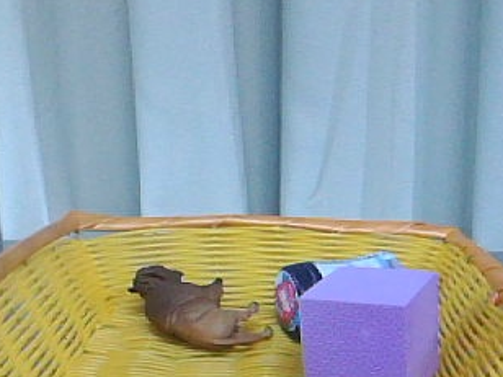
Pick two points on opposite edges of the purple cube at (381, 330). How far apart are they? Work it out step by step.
Real span ≈ 7.7 cm
Edge pixels: (301, 330), (438, 330)
Span in pixels = 438 − 301 = 137 px
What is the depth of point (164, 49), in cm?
66.8
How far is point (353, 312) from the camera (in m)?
0.40
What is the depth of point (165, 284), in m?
0.51
